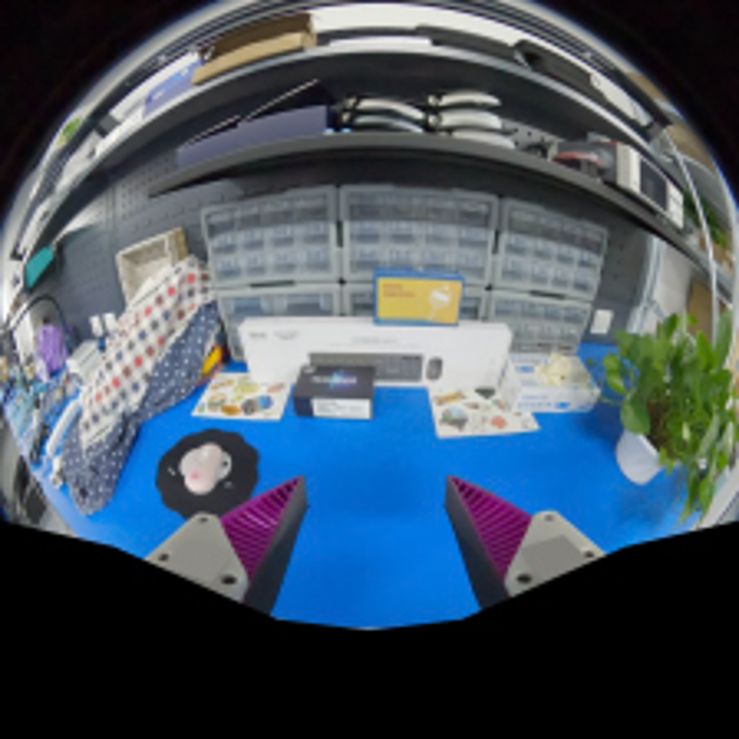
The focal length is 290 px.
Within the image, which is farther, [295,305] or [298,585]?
[295,305]

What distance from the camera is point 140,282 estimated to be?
26.60 inches

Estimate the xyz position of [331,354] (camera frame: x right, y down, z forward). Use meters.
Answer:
(-0.075, -0.027, 0.556)

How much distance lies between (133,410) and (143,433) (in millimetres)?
56

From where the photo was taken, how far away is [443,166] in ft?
1.69

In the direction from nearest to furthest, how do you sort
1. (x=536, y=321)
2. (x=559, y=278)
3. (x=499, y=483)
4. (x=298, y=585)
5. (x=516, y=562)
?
(x=516, y=562) → (x=298, y=585) → (x=499, y=483) → (x=559, y=278) → (x=536, y=321)

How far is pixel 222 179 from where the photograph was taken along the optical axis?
1.675 feet

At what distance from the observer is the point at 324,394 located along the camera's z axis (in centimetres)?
50.5

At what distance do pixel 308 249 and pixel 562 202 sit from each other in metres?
0.64

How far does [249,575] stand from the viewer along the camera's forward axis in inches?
2.60

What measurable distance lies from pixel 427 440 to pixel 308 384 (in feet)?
0.78

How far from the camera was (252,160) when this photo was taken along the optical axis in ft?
0.95

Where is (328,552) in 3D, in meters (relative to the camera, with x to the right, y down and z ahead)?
(-0.055, 0.243, 0.322)

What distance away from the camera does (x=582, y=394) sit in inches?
18.90

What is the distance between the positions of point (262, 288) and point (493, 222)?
0.47 m

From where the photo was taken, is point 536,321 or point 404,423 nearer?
point 404,423

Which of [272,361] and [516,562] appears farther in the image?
[272,361]

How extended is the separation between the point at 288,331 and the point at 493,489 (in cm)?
45.4

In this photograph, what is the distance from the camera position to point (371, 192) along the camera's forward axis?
16.94 inches

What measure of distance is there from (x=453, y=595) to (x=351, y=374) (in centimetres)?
41.8

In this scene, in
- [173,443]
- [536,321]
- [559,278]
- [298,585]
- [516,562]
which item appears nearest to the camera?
[516,562]

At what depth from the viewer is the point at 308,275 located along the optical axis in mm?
536

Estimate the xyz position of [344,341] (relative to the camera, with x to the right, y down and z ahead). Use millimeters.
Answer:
(-48, -51, 538)
